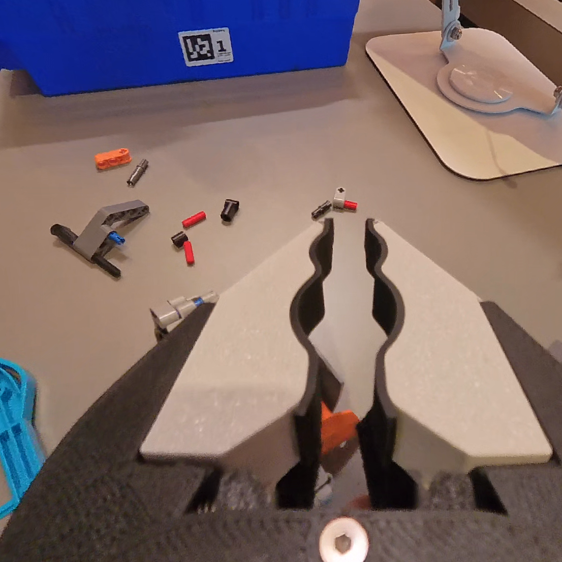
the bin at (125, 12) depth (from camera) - 31.9 cm
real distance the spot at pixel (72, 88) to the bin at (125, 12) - 8.3 cm
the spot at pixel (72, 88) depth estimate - 36.7 cm
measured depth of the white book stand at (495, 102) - 33.8 cm
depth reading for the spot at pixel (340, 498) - 19.3 cm
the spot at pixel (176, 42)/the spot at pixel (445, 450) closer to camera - The spot at pixel (445, 450)
